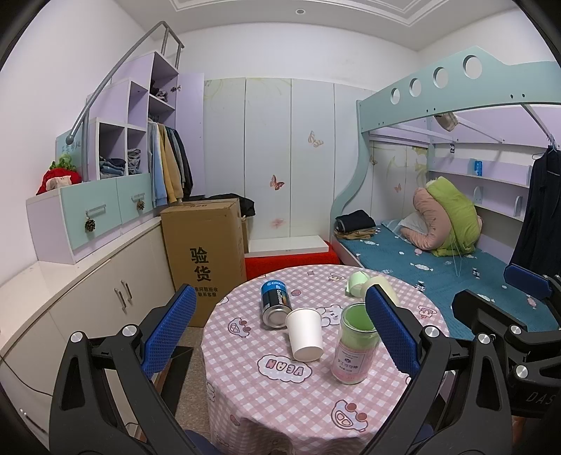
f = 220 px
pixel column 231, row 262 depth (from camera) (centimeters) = 121
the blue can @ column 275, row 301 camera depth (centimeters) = 43
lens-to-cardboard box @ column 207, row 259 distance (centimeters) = 118
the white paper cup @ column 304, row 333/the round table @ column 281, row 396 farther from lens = white paper cup
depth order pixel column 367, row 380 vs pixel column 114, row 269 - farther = pixel column 114, row 269
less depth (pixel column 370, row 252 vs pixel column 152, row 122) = pixel column 152, row 122
